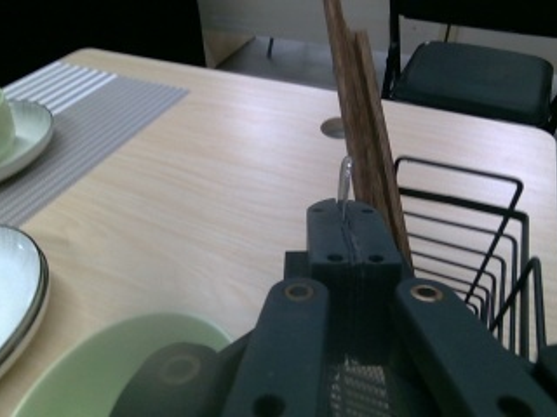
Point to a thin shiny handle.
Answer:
(342, 179)

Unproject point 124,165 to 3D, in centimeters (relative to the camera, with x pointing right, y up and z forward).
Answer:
(-18.3, 5.1, 46.5)

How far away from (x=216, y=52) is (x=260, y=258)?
1.963 metres

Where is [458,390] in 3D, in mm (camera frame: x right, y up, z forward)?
(23, -23, 47)

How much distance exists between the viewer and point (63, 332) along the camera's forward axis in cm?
31.6

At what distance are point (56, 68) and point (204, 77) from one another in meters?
0.278

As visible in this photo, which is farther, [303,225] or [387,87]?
[387,87]

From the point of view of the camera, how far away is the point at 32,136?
0.509m

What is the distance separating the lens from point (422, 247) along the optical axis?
0.338 m

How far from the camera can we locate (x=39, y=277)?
305 mm

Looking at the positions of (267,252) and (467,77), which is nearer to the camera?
(267,252)

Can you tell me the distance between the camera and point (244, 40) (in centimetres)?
226.7

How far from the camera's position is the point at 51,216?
41.4cm

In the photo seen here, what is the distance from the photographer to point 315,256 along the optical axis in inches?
3.22

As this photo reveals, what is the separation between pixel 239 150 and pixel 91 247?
0.633 feet

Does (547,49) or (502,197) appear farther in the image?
(547,49)

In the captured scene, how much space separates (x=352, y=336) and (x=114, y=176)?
42.9 cm

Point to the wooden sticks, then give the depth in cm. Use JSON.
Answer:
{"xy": [359, 122], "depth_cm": 19.1}

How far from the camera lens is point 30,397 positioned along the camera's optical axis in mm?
199
